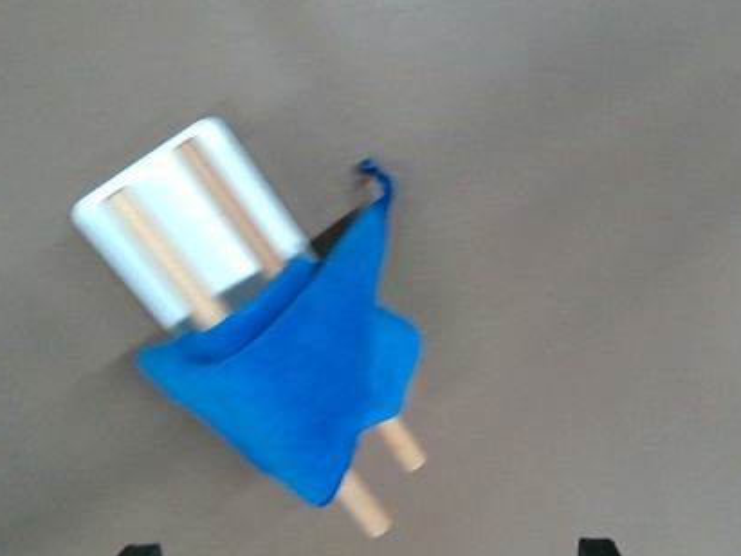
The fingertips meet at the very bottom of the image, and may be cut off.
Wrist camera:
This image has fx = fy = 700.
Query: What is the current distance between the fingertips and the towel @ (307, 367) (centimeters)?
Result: 20.9 cm.
